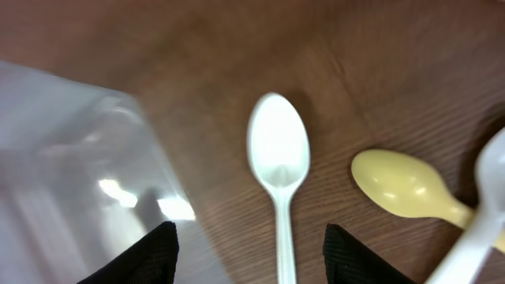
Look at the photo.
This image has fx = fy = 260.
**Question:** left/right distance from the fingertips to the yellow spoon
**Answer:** Right: 8.4 centimetres.

